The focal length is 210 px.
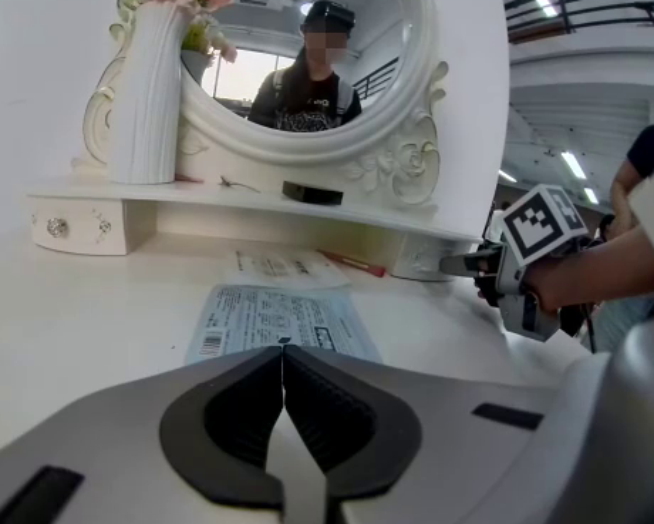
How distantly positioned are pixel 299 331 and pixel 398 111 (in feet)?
1.255

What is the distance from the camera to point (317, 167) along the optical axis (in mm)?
338

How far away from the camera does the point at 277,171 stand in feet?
1.041

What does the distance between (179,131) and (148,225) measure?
0.499ft

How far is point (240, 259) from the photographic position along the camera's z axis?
0.870ft

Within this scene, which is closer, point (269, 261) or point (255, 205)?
point (255, 205)

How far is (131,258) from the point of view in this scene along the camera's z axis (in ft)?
0.637

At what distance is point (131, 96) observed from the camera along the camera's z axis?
13.4cm

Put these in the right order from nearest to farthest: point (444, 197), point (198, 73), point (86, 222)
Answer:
point (86, 222) < point (198, 73) < point (444, 197)

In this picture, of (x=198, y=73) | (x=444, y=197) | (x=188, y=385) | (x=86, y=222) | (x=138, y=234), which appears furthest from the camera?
(x=444, y=197)

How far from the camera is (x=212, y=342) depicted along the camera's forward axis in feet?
0.448

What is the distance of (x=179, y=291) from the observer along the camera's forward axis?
0.176 metres

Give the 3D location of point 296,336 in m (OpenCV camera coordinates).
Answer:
(-0.023, 0.061, 0.168)

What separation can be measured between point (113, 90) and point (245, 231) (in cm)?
31.8

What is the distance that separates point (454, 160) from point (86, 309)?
661 mm

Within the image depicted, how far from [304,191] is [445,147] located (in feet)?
1.239

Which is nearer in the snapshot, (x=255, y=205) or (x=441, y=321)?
(x=255, y=205)

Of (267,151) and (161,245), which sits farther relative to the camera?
(267,151)

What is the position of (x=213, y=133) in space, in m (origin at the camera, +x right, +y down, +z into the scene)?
(-0.157, -0.188, 0.250)

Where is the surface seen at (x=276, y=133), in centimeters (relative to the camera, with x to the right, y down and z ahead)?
(-6.9, -19.2, 28.0)

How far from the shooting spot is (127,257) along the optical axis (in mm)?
194

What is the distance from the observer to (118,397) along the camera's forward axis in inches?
1.79

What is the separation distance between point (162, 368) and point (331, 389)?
0.369ft
